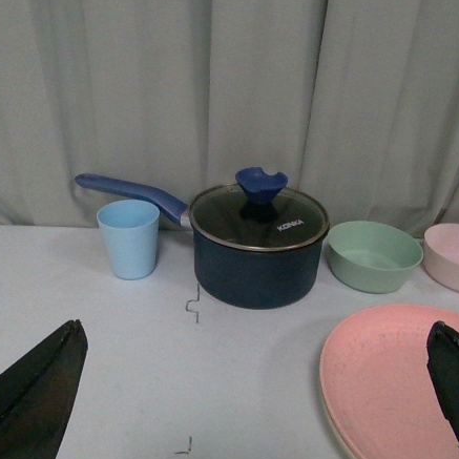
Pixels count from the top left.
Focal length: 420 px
- Give me the in-plane correction for aiming the gripper at the pink plate seen at x=379, y=397. Use a full sentence.
- Aiming the tool tip at the pink plate seen at x=379, y=397 without moving forward requires 146 mm right and 248 mm down.
- What distance along the pointing axis separates the jaws from the pink plate seen at x=379, y=397? Use a full sentence.
- The approach depth from the fingertips to the pink plate seen at x=379, y=397 is about 178 mm.
- Measured only along the gripper's pointing direction, how far away from the fingertips is the light blue cup? Use a full sentence.
- The gripper's remaining advance to be level with the light blue cup is 354 mm.
- What lateral offset separates the light blue cup from the gripper's fingertips? Use a full sentence.
- The off-center distance of the light blue cup from the gripper centerline is 112 mm left.
